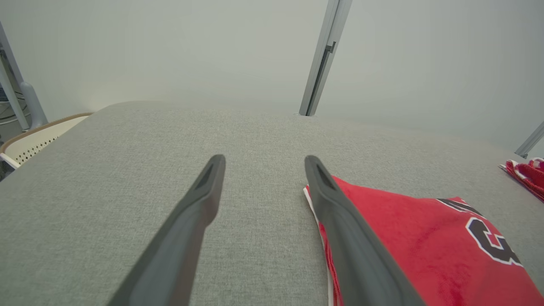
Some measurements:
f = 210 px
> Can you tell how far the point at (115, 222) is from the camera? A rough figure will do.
8 in
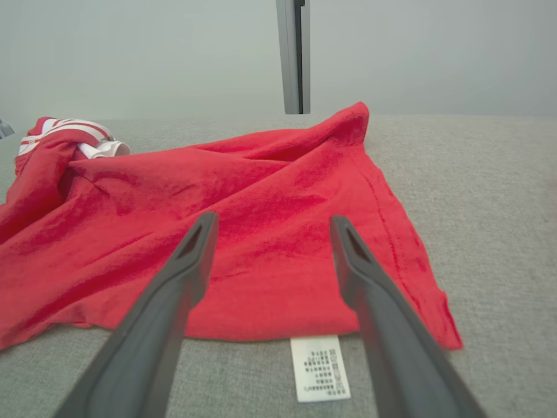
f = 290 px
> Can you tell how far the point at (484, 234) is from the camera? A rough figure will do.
7 in
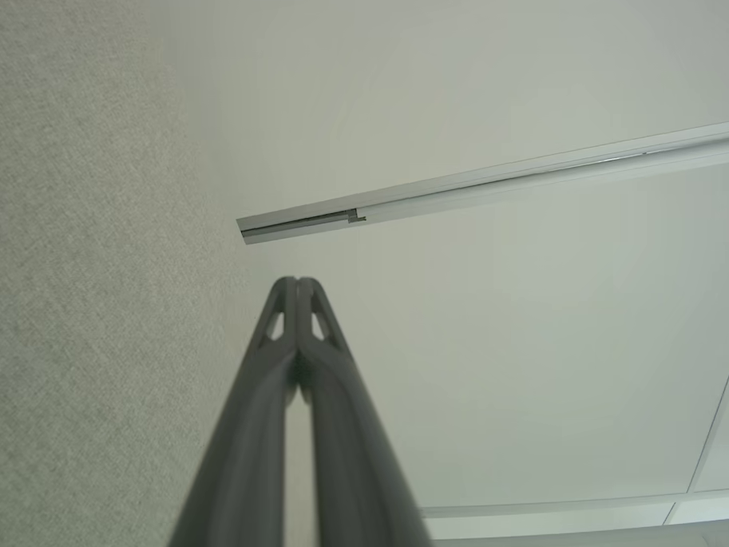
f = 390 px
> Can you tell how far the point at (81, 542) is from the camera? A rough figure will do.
7 in
